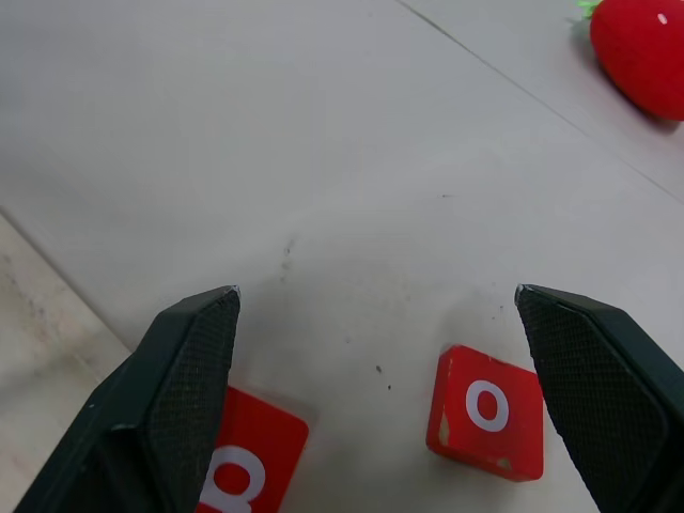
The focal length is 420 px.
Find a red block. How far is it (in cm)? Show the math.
Location: (485, 424)
Edge pixels: (473, 465), (509, 364)
Size in pixels = sqrt((509 - 473)^2 + (465 - 364)^2) = 107 px
Real size ≈ 3.0 cm
Depth = focal length * real size / size in pixels = 420 * 3.0 / 107 = 11.8 cm
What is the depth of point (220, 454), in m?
0.093
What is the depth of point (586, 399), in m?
0.074
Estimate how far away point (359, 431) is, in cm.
11.1
